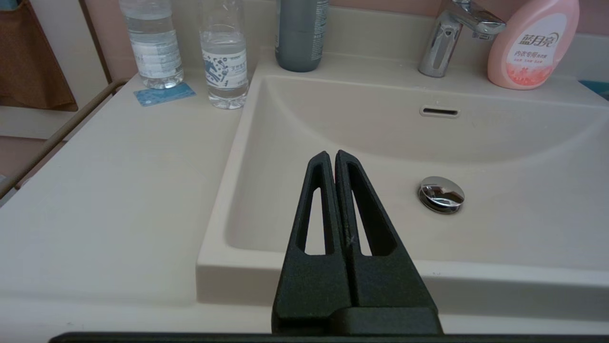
the point at (392, 125) or the point at (105, 184) in front: the point at (105, 184)
the blue card at (164, 94) or the point at (255, 268) in front: the point at (255, 268)
the point at (248, 134) or the point at (586, 24) in front: the point at (248, 134)
